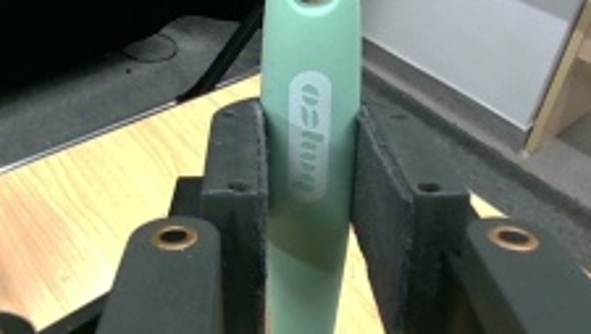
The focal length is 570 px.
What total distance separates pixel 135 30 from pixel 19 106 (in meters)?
0.443

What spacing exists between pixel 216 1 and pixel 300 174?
201.6cm

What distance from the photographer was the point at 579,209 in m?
1.515

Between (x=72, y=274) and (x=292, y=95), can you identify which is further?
(x=72, y=274)

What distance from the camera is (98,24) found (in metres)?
1.715

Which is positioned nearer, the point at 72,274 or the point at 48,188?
the point at 72,274

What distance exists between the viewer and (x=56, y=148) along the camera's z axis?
153.4 centimetres

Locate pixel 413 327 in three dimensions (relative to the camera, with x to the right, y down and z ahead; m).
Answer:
(0.016, 0.022, 0.084)

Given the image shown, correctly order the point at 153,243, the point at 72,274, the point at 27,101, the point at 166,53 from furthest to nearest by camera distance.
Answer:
the point at 166,53
the point at 27,101
the point at 72,274
the point at 153,243

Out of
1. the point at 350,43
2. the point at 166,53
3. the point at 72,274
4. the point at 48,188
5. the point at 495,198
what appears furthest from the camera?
the point at 166,53

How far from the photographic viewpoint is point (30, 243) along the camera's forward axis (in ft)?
1.741

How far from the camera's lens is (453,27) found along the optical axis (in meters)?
1.622

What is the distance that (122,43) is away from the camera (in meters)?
1.825

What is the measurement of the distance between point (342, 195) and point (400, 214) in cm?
2.9

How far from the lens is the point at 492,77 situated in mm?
1612

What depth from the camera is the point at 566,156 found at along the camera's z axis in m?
1.666

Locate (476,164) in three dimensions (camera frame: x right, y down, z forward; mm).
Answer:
(496, -11, 1608)

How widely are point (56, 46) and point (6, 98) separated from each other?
8.77 inches

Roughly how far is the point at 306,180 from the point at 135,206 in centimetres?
50.1

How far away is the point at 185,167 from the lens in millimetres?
625

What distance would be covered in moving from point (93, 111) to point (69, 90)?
0.449ft

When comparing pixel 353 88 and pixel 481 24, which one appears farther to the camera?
pixel 481 24

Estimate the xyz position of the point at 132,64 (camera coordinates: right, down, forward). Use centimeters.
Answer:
(-55.0, -34.5, 187.1)
